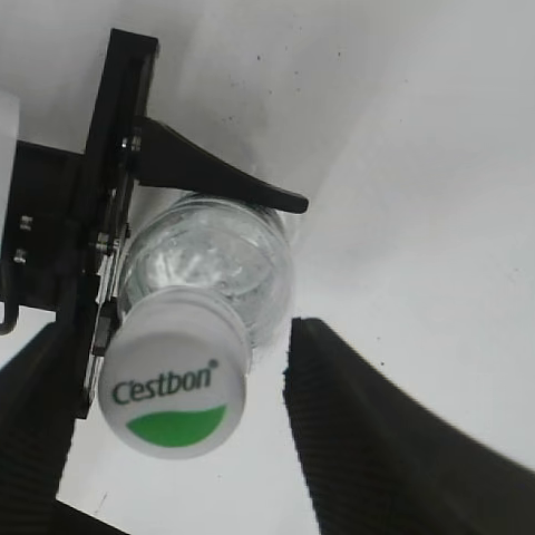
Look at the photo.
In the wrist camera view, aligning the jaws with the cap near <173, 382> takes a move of 0.1 inches to the left and 0.0 inches down.
